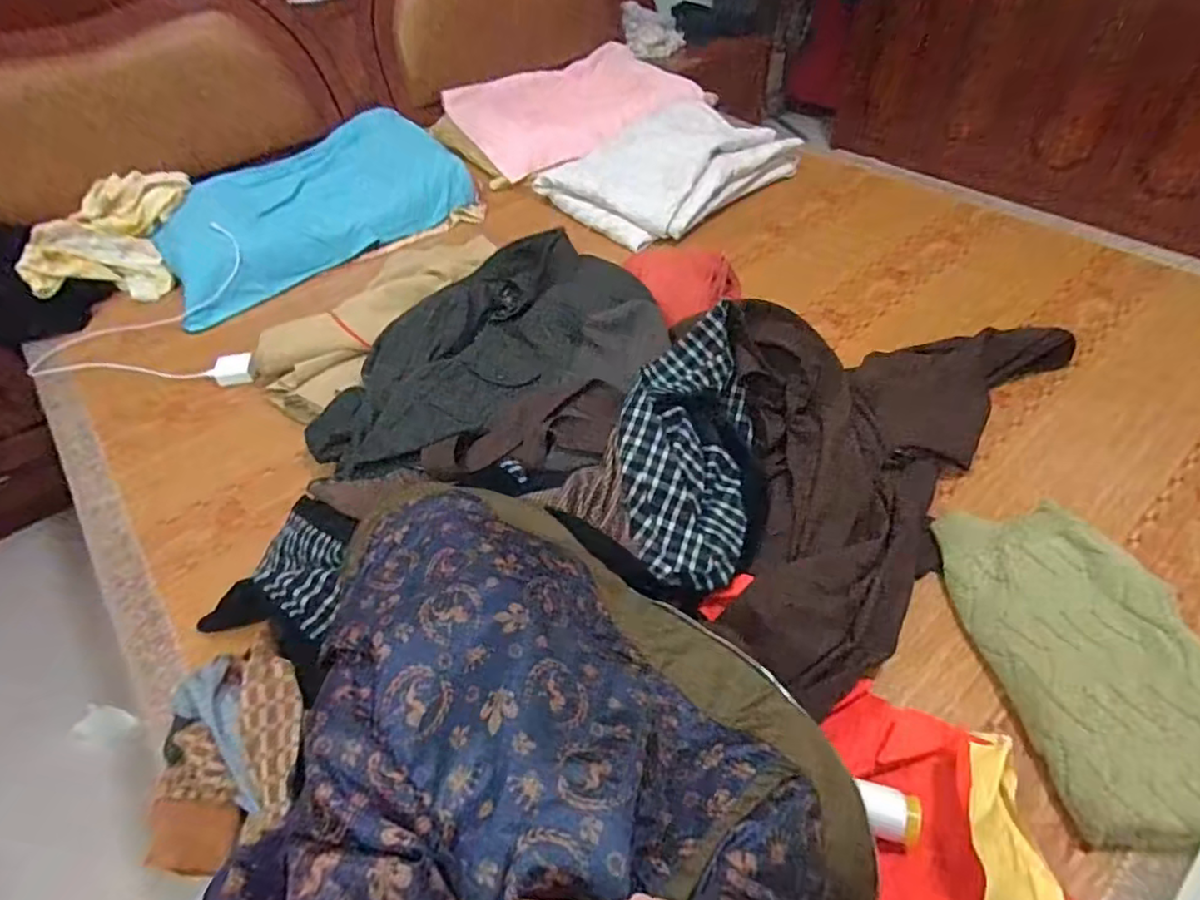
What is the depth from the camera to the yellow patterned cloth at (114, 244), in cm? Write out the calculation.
Opposite edges: (15, 268), (168, 268)
Real size parallel to the image plane ≈ 30.5 cm
Size in pixels = 168 − 15 = 153 px
Focal length ≈ 620 px
Depth = focal length × real size ÷ size in pixels = 620 × 30.5 ÷ 153 = 123.6 cm
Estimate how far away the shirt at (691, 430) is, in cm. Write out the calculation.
Opposite edges: (673, 342), (711, 595)
Real size parallel to the image plane ≈ 30.3 cm
Size in pixels = √((711 − 673)² + (595 − 342)²) = 256 px
Depth = focal length × real size ÷ size in pixels = 620 × 30.3 ÷ 256 = 73.4 cm
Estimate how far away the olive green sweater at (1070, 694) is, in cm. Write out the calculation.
Opposite edges: (1004, 517), (1191, 850)
Real size parallel to the image plane ≈ 40.4 cm
Size in pixels = √((1191 − 1004)² + (850 − 517)²) = 382 px
Depth = focal length × real size ÷ size in pixels = 620 × 40.4 ÷ 382 = 65.6 cm
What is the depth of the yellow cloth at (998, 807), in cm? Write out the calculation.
Opposite edges: (974, 734), (1031, 899)
Real size parallel to the image plane ≈ 14.1 cm
Size in pixels = √((1031 − 974)² + (899 − 734)²) = 175 px
Depth = focal length × real size ÷ size in pixels = 620 × 14.1 ÷ 175 = 50.0 cm
